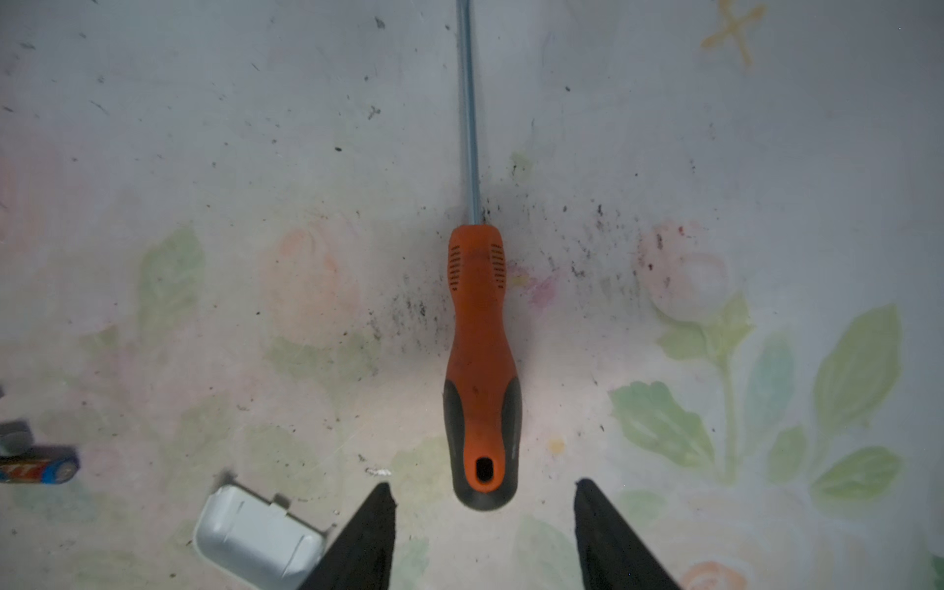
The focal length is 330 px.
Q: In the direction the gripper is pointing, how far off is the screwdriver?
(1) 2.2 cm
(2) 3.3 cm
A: (2)
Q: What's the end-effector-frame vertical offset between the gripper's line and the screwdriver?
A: 0.9 cm up.
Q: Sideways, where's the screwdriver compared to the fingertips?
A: 0.3 cm right.
